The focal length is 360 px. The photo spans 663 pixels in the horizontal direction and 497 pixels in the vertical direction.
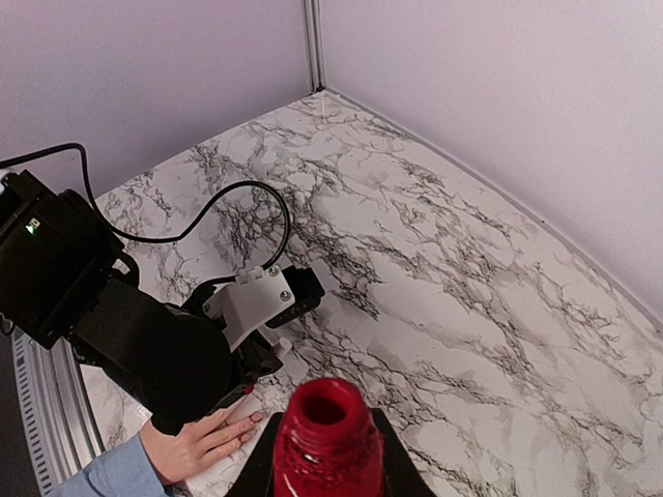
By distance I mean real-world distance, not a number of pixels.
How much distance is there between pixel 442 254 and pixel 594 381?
0.28 m

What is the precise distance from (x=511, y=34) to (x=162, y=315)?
0.56m

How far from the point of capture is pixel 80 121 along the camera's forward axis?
1.939 feet

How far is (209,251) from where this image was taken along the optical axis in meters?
0.53

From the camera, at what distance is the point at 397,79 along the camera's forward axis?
670 millimetres

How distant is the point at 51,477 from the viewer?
30.2 centimetres

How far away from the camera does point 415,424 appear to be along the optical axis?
1.141ft

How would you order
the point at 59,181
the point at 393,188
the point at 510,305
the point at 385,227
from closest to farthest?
the point at 510,305
the point at 385,227
the point at 393,188
the point at 59,181

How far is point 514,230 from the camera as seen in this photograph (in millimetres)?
510

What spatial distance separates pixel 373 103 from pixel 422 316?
533 mm

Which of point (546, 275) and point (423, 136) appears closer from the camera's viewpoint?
point (546, 275)

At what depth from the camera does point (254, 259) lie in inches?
20.13

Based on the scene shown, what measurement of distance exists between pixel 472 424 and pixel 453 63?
0.56 meters

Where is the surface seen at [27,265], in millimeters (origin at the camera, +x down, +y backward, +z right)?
(11, -148, -161)

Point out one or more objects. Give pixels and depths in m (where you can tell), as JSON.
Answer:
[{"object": "black cable", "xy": [213, 199]}, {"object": "open dark red polish bottle", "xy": [328, 448], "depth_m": 0.048}]

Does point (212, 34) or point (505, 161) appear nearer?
point (505, 161)

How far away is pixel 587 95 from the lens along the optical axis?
14.44 inches

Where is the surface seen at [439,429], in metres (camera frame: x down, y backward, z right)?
(0.199, -0.340, 0.127)
